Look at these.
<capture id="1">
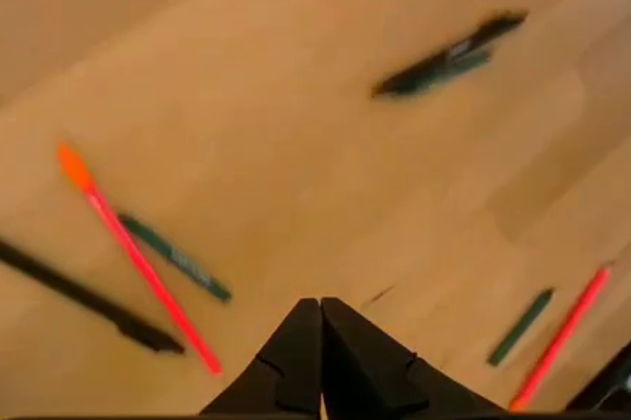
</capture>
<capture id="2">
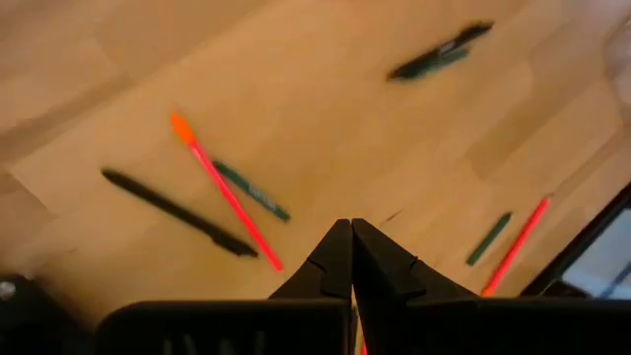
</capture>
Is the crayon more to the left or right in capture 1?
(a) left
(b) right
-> (b) right
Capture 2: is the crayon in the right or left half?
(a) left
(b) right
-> (b) right
